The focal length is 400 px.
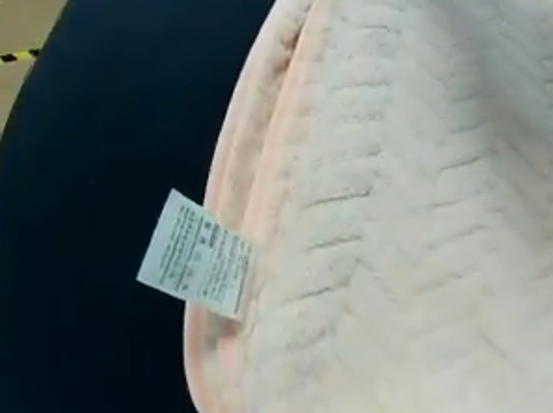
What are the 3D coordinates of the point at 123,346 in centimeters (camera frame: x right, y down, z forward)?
(-6.5, 5.7, 15.1)

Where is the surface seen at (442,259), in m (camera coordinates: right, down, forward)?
(0.066, 0.020, 0.147)

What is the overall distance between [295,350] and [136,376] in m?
0.069

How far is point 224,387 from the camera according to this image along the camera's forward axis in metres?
0.134

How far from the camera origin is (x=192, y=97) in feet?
0.600

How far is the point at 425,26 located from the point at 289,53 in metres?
0.074

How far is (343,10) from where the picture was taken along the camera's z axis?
0.189 m

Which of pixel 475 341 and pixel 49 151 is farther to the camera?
pixel 49 151

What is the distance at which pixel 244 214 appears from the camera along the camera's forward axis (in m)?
0.161

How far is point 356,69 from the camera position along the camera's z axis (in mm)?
180

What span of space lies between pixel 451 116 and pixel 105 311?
178 mm

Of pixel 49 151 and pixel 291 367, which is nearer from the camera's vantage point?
pixel 291 367

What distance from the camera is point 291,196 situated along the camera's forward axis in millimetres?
162

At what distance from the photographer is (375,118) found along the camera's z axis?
0.560 ft

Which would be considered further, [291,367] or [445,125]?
[445,125]

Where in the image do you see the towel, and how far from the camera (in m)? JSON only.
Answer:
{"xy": [419, 168], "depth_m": 0.161}

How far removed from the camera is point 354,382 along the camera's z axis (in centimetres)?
13.3

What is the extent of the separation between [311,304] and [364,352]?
27 millimetres
